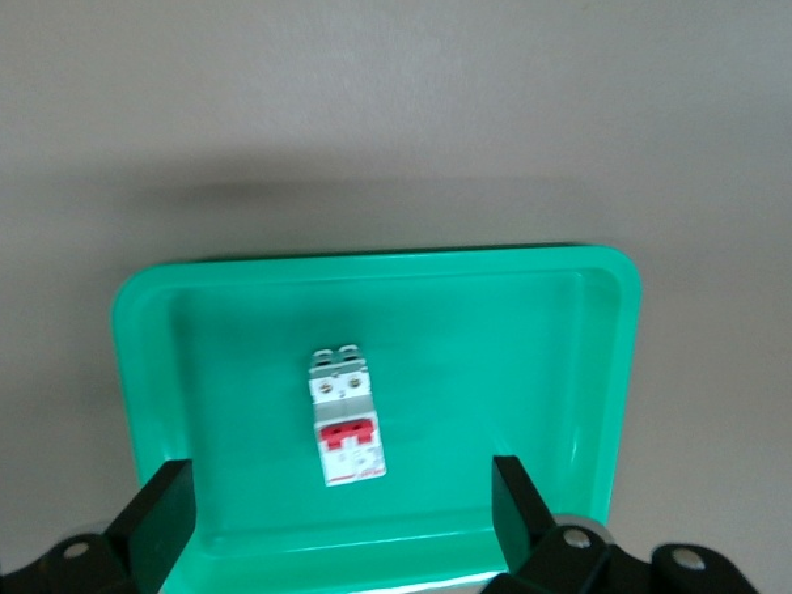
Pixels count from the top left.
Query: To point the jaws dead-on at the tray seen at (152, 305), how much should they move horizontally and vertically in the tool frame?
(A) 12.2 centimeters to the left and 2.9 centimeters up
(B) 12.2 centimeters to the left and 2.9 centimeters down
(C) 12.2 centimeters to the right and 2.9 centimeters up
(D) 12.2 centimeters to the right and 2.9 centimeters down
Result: A
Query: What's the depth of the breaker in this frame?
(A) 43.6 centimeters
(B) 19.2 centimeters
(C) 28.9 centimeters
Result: C
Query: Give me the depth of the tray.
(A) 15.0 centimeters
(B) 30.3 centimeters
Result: B
